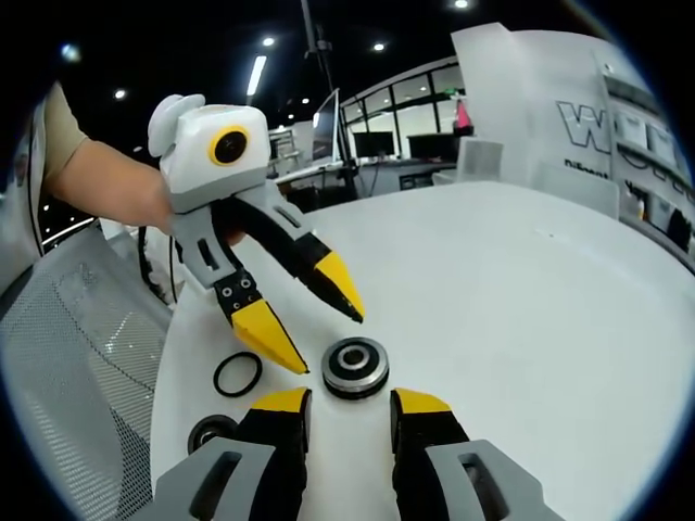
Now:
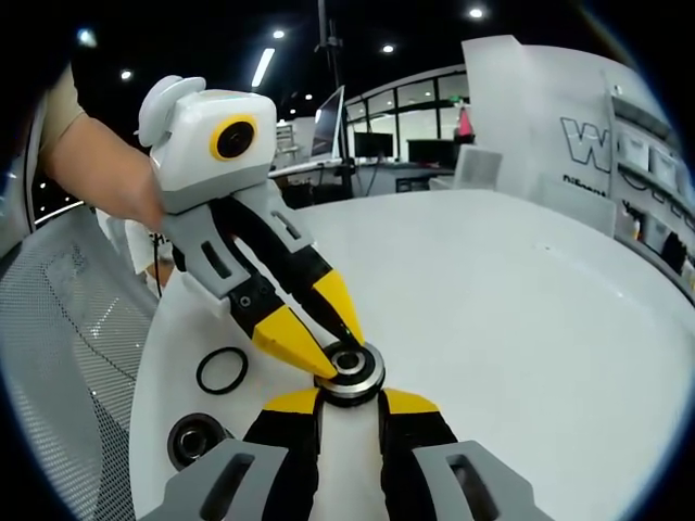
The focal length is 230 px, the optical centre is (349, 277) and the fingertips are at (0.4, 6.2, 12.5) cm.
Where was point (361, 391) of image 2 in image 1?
[366, 384]
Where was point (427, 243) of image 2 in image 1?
[430, 239]
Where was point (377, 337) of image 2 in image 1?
[381, 332]
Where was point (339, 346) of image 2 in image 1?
[346, 343]
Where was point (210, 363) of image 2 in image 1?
[226, 367]
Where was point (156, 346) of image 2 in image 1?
[174, 353]
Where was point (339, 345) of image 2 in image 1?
[346, 342]
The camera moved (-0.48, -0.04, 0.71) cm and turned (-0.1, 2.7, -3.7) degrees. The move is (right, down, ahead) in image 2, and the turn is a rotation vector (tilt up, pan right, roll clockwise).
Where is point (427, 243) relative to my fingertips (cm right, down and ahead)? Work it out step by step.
In image 1: (430, 239)
Lens distortion: small
Corrected for the turn = (430, 239) rotated by (0.1, -2.7, 3.7) degrees = (420, 244)
Shift in x = 420 - 427 = -7 px, too small to triangulate
Depth by eye: about 32.2 cm
Right of the camera: about 11.4 cm
Down from the camera: about -4.9 cm
Offset = (right, down, depth) - fingertips = (11.4, -4.9, 32.2) - (0.4, 6.2, 12.5) = (11.0, -11.1, 19.7) cm
Between the fingers? no
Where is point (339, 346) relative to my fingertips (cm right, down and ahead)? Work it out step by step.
In image 1: (346, 343)
Lens distortion: small
Corrected for the turn = (346, 343) rotated by (0.1, -2.7, 3.7) degrees = (331, 342)
Shift in x = 331 - 339 = -8 px, too small to triangulate
Depth by eye: about 13.6 cm
Right of the camera: about -0.6 cm
Down from the camera: about 4.3 cm
Offset = (right, down, depth) - fingertips = (-0.6, 4.3, 13.6) - (0.4, 6.2, 12.5) = (-1.0, -1.9, 1.1) cm
Between the fingers? no
